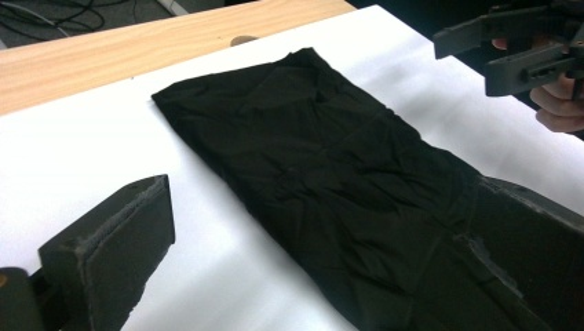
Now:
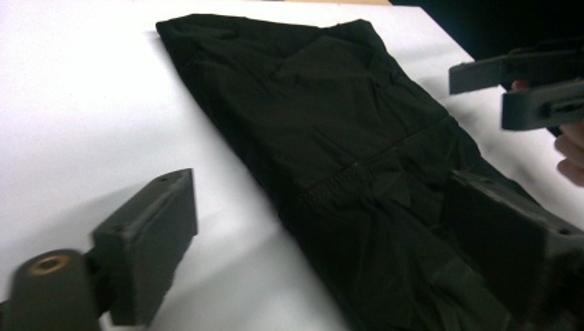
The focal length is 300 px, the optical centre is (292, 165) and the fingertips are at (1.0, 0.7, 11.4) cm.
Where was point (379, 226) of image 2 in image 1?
[308, 207]
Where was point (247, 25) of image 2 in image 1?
[213, 79]
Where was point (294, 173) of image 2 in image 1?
[249, 182]
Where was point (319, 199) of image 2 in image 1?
[266, 196]
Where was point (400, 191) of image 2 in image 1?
[330, 180]
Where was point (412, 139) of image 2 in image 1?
[352, 137]
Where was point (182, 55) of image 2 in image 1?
[171, 115]
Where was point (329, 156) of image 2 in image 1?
[274, 166]
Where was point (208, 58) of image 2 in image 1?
[188, 114]
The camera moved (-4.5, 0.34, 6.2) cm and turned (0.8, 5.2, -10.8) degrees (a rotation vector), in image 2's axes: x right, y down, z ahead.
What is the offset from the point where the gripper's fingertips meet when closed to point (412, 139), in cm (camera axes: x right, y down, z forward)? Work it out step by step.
Match in image 1: (352, 137)
Lens distortion: small
Corrected for the turn = (352, 137) rotated by (-0.8, -5.2, 10.8) degrees = (328, 151)
Parallax in x = 328 - 412 = -84 px
Pixels from centre = 328 - 292 = 36 px
Depth = (focal length · move right - pixels from centre · move ahead) / parallax = (300 · (-4.5) - 36 · 6.2) / (-84) = (-1350 - 223.2) / (-84) = -1573.2 / (-84) = 18.7 cm
Right of the camera = (x - centre x) · depth / focal length = (412 - 292) · 18.7 / 300 = 7.5 cm
Down from the camera = (y - centre y) · depth / focal length = (139 - 165) · 18.7 / 300 = -1.6 cm
From the fingertips = (right, down, depth) - fingertips = (7.5, -1.6, 18.7) - (1.0, 0.7, 11.4) = (6.5, -2.3, 7.3) cm
Would closing now pinch that exact spot? no
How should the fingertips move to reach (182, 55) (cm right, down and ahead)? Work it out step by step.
Match in image 1: (171, 115)
Lens distortion: small
Corrected for the turn = (171, 115) rotated by (-0.8, -5.2, 10.8) degrees = (150, 92)
Parallax in y = 92 - 55 = 37 px
Pixels from centre = 92 - 165 = -73 px
Depth = (focal length · move down - pixels from centre · move ahead) / parallax = (300 · 0.34 - (-73) · 6.2) / 37 = (102 - (-452.6)) / 37 = 554.6 / 37 = 15.0 cm
Right of the camera = (x - centre x) · depth / focal length = (182 - 292) · 15.0 / 300 = -5.5 cm
Down from the camera = (y - centre y) · depth / focal length = (55 - 165) · 15.0 / 300 = -5.5 cm
From the fingertips = (right, down, depth) - fingertips = (-5.5, -5.5, 15.0) - (1.0, 0.7, 11.4) = (-6.5, -6.2, 3.6) cm
Would closing now pinch that exact spot? no
